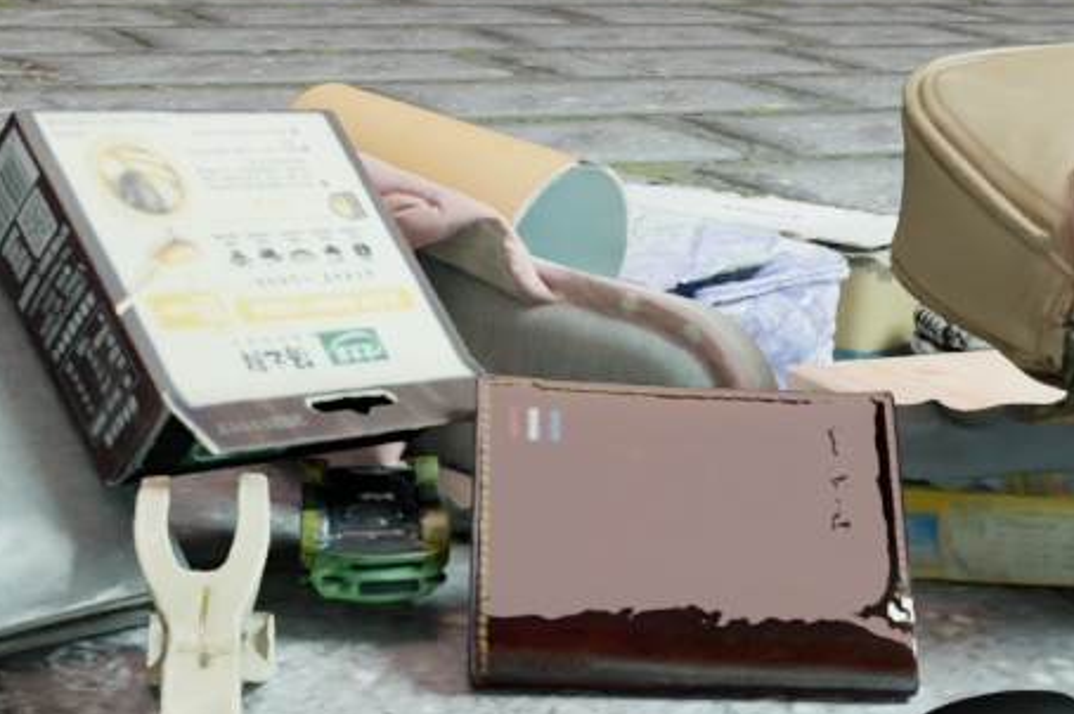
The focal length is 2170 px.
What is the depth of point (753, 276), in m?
0.955
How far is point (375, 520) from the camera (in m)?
0.618
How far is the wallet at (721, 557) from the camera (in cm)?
60.0
